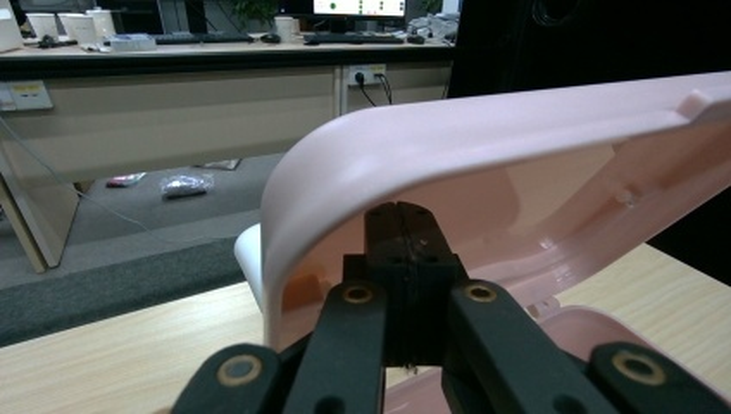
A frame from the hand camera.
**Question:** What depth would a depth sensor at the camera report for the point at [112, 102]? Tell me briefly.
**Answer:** 1.24 m.

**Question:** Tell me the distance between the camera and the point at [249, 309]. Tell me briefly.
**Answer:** Around 0.40 m.

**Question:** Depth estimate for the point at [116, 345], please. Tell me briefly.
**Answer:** Looks like 0.35 m.

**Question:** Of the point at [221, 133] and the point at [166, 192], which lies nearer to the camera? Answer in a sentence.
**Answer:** The nearer one is the point at [221, 133].

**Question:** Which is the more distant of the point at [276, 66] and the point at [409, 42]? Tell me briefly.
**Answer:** Probably the point at [409, 42].

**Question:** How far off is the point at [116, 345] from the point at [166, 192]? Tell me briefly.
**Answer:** Straight line: 1.72 m.

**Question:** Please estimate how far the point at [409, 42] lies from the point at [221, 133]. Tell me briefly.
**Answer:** Approximately 0.81 m.

